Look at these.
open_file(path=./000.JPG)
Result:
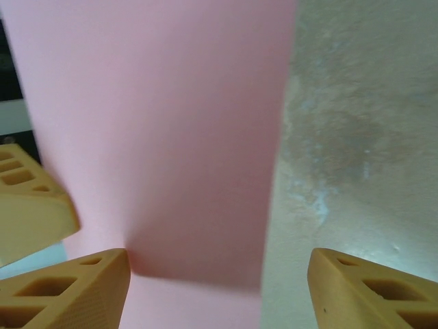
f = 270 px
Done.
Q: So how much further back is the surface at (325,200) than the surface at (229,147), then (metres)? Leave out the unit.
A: 0.112
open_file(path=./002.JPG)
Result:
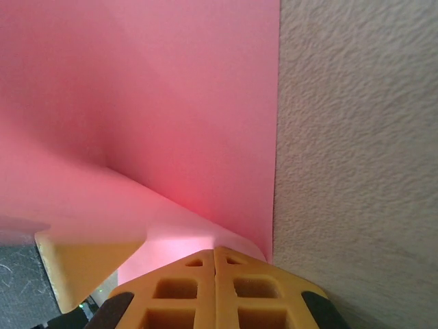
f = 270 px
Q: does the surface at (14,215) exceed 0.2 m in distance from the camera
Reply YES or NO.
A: NO
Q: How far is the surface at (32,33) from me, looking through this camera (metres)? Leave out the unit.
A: 0.093
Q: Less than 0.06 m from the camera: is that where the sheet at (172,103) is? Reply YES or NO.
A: NO
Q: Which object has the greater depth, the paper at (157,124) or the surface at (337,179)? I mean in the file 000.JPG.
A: surface at (337,179)
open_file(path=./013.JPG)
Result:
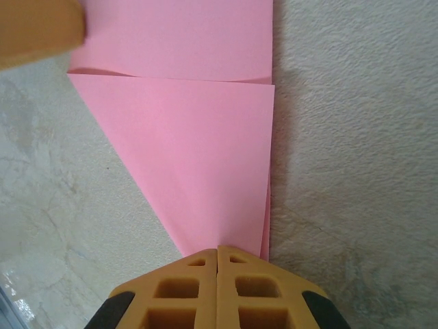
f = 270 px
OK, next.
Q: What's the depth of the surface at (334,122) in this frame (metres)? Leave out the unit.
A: 0.066
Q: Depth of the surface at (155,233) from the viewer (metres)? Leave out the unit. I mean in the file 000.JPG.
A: 0.092
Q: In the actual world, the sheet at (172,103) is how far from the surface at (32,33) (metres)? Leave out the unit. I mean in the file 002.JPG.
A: 0.062
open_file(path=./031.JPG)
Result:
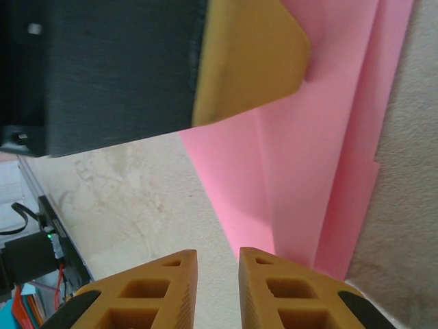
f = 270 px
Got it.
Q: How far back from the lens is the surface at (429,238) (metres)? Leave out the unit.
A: 0.072
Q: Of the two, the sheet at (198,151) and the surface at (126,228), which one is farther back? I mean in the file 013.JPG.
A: surface at (126,228)
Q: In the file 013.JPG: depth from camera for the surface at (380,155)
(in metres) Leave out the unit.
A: 0.061
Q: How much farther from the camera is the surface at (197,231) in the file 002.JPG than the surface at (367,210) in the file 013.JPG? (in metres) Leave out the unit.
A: 0.025
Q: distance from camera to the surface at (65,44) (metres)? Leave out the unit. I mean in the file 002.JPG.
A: 0.094
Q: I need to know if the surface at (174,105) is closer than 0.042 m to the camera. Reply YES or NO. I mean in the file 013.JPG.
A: NO
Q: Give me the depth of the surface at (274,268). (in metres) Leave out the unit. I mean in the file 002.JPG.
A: 0.075
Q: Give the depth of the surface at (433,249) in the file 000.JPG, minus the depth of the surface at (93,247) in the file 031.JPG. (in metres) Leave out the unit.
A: -0.174
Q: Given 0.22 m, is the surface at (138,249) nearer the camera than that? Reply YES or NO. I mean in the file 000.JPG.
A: YES
